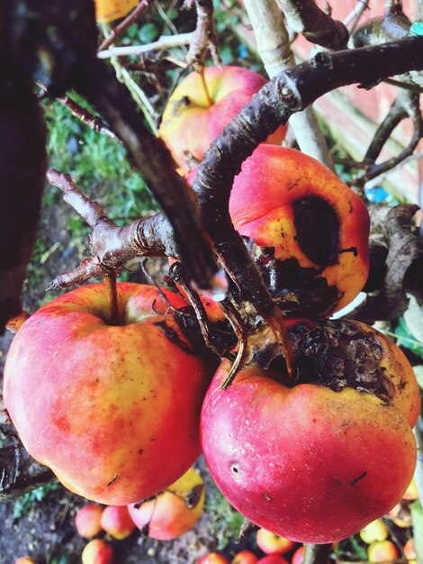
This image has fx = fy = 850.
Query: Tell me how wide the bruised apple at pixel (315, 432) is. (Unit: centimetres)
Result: 7.8 centimetres
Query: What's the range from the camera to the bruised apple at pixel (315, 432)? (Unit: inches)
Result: 11.2 inches
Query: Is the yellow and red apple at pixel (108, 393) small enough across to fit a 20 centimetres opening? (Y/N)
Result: Y
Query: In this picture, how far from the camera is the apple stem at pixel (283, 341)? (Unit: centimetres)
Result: 28.1 centimetres
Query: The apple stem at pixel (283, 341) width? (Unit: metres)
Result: 0.004 metres
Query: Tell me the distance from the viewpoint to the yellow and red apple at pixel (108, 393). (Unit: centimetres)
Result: 30.4 centimetres
